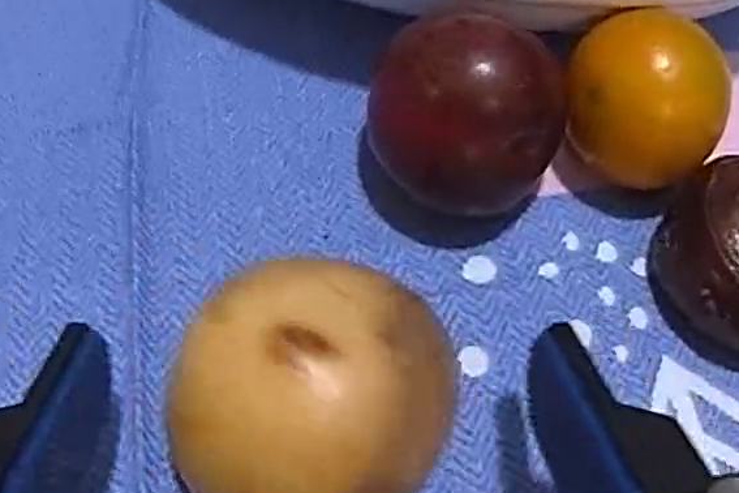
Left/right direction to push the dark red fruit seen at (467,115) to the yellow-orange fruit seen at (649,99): right.
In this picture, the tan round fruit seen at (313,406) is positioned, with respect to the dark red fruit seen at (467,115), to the left.
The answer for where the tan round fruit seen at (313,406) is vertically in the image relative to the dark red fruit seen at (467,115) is down.
